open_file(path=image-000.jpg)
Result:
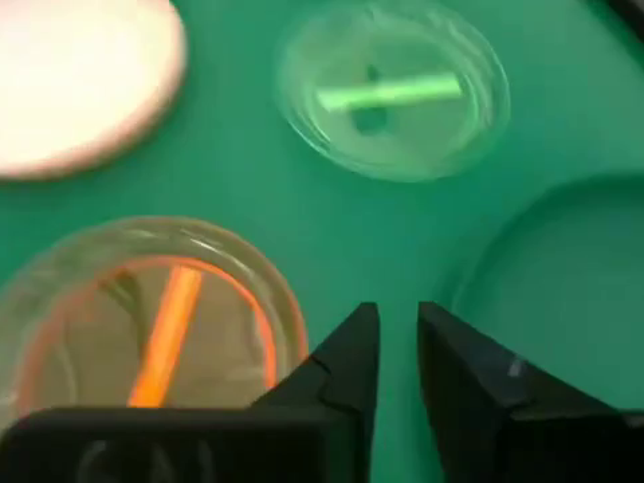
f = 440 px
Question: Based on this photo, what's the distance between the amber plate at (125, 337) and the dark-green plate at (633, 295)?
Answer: 11.1 in

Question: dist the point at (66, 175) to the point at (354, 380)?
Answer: 10.3 in

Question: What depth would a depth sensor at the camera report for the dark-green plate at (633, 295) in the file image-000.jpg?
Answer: 9.4 in

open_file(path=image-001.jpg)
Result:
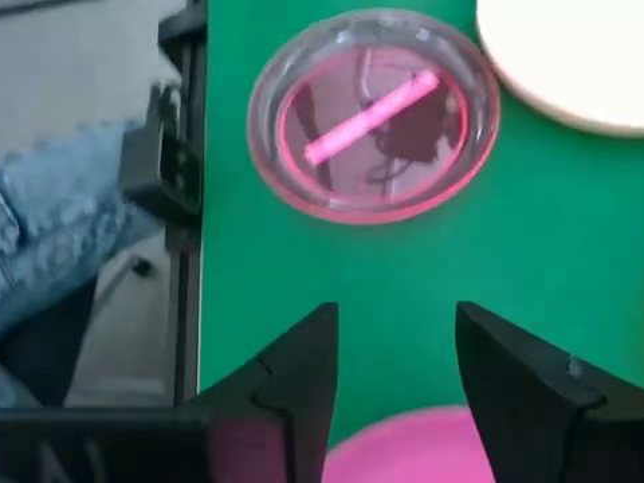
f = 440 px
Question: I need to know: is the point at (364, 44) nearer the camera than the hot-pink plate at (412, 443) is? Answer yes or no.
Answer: no

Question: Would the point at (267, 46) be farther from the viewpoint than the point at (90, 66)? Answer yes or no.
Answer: no

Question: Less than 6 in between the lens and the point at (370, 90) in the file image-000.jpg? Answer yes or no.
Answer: no

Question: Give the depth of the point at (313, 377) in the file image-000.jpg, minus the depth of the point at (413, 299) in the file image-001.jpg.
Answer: -6.9 in

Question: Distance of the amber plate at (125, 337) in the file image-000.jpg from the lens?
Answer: 9.0 in

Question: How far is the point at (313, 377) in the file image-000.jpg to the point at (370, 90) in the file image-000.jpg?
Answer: 10.3 in

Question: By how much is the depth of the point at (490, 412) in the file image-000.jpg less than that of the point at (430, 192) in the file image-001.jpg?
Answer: 7.7 in

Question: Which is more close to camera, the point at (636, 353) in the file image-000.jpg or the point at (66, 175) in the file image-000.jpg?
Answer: the point at (636, 353) in the file image-000.jpg

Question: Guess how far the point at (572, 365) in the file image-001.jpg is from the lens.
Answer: 2.7 in

